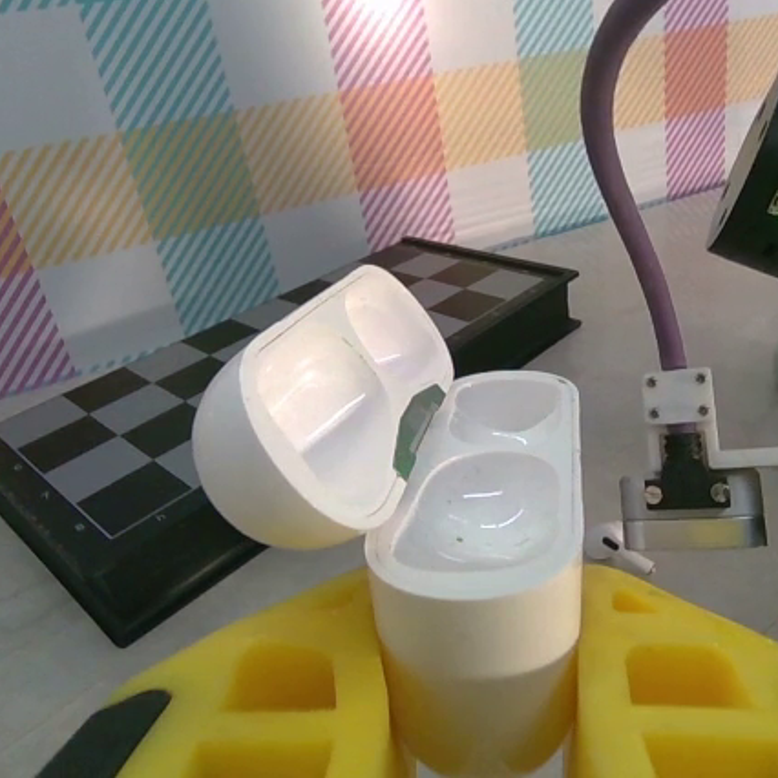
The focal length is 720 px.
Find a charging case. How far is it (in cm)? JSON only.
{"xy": [464, 539], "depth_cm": 7.0}
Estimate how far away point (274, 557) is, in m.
0.349
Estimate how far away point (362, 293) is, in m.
0.094
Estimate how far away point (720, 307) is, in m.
0.538
